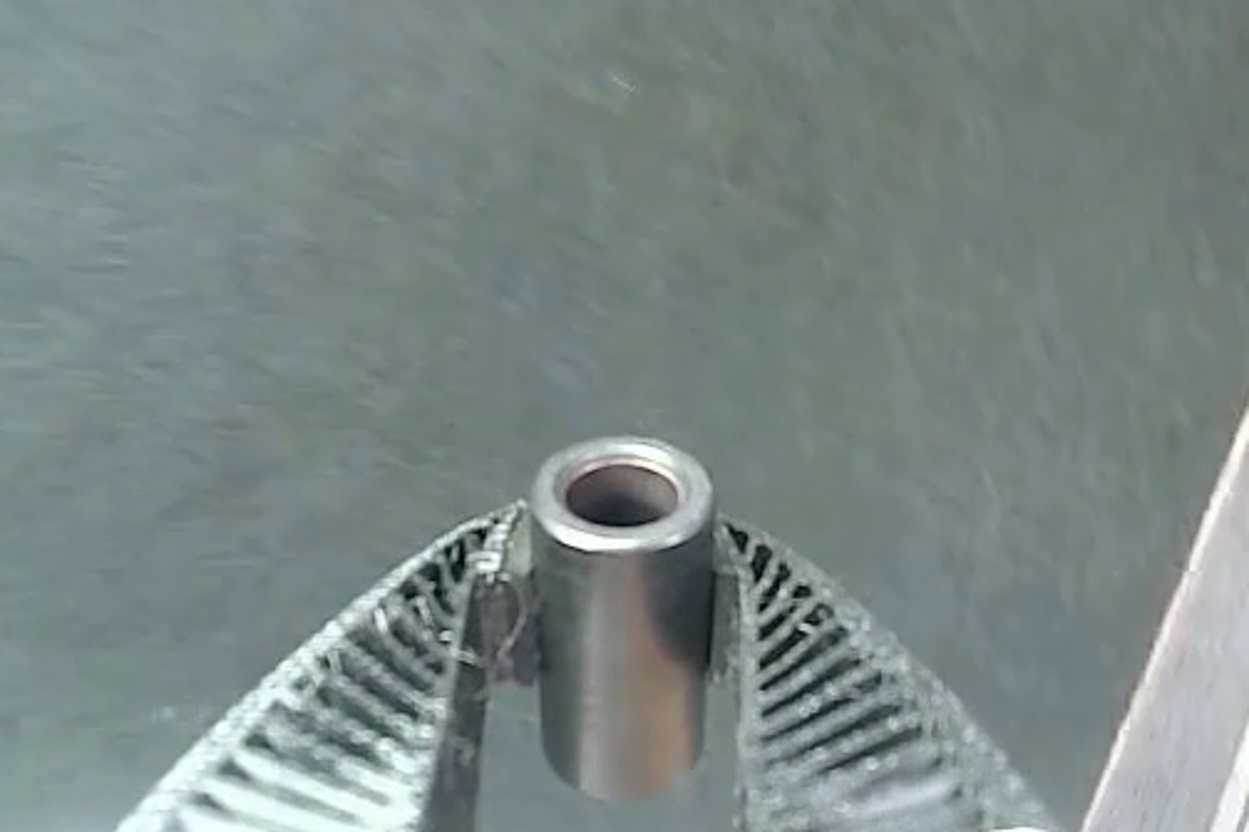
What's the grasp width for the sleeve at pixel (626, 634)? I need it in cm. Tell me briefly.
Approximately 1.9 cm.
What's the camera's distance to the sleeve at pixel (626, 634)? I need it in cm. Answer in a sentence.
The sleeve at pixel (626, 634) sits about 11.6 cm away.
